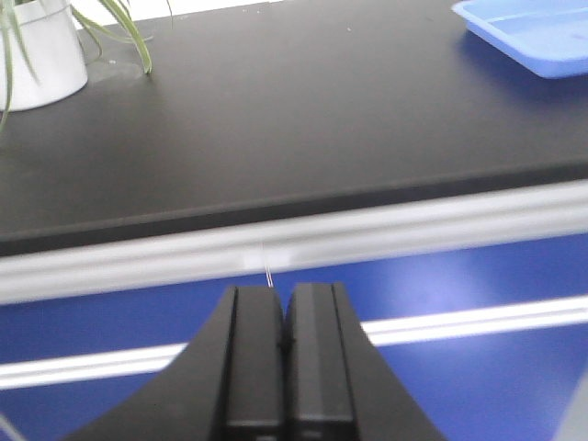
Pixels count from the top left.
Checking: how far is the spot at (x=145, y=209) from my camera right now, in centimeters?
38.8
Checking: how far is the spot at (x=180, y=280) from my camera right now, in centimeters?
44.4
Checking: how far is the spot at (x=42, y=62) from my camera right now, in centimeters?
60.4
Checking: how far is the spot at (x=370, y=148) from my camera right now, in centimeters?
42.1
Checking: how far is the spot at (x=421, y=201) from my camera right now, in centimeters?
37.5
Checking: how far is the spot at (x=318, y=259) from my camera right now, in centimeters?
43.3
